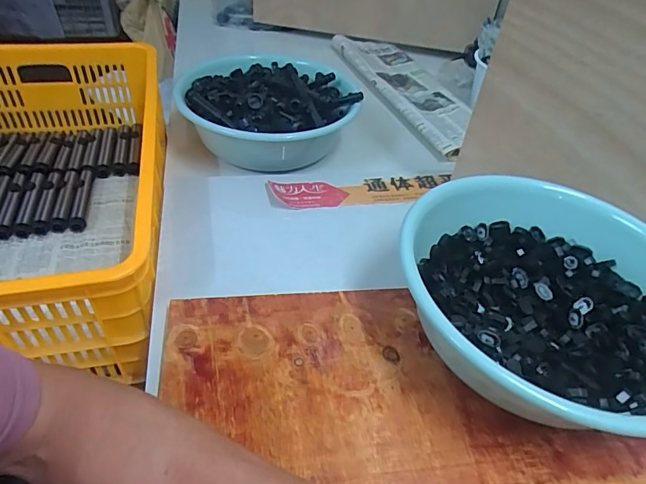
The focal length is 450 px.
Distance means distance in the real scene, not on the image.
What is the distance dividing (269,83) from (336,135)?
0.553 ft

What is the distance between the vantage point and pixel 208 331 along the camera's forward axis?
1.479 feet

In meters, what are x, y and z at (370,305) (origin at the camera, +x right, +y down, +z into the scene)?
(0.052, 0.071, 0.498)

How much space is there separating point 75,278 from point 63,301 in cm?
3.5

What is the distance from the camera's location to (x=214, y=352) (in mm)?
435

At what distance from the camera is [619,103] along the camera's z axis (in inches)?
18.86

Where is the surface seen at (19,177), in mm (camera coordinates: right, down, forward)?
(-527, -112, 756)

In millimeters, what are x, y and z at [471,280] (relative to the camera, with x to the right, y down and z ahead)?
(170, 44, 517)

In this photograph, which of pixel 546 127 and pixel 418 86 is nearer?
pixel 546 127

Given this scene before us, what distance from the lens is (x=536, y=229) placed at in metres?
0.552

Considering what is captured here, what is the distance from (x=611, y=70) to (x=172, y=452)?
547mm

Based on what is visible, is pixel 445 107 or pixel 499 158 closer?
pixel 499 158

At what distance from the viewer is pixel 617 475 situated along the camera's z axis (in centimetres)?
39.5

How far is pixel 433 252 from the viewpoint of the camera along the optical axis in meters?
0.523

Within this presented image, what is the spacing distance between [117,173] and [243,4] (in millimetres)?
616

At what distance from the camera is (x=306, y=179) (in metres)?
0.696

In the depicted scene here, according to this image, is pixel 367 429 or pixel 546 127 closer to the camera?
pixel 367 429

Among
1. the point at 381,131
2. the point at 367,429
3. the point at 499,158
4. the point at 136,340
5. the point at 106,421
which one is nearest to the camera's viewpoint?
the point at 106,421

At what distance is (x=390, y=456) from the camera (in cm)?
38.4

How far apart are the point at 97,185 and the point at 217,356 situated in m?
0.526

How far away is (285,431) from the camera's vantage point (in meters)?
0.388

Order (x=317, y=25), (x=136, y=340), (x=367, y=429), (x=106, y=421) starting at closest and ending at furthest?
(x=106, y=421)
(x=367, y=429)
(x=136, y=340)
(x=317, y=25)

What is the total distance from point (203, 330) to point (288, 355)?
91 millimetres
